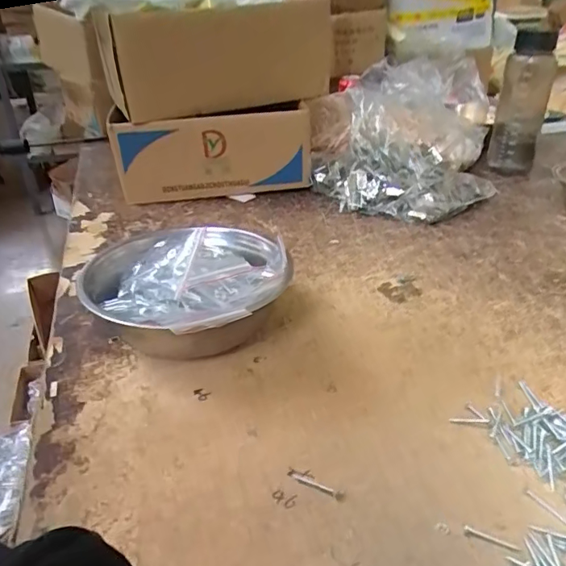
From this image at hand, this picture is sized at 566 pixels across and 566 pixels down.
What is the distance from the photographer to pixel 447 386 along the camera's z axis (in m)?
0.431

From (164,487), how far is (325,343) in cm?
20.6

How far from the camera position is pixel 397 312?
53.3cm

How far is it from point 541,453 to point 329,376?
17.4 cm

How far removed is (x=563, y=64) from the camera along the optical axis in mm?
2333

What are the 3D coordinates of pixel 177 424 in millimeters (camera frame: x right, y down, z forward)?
(-83, 112, 388)

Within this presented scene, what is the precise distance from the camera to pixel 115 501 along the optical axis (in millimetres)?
335

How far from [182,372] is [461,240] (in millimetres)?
443

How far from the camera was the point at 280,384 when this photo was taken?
0.431 m

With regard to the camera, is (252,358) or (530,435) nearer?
(530,435)

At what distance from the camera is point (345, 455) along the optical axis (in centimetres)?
36.3

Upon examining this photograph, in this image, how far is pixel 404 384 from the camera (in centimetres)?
43.5

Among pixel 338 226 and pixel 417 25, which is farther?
pixel 417 25

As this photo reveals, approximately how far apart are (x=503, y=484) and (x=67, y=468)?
1.028 feet

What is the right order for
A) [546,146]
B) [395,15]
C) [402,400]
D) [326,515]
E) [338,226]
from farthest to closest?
[395,15]
[546,146]
[338,226]
[402,400]
[326,515]

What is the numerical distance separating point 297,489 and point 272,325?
18.3cm

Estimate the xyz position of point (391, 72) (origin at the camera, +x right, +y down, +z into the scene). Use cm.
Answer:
(28.3, -55.0, 127.9)

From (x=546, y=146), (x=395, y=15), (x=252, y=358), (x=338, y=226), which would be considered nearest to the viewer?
(x=252, y=358)

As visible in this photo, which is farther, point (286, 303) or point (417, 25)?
point (417, 25)

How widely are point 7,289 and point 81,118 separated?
1129 mm

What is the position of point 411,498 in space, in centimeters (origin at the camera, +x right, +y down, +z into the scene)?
(8.7, 14.6, 33.4)

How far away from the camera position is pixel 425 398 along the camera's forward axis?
16.50 inches

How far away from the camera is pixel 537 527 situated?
1.040 feet
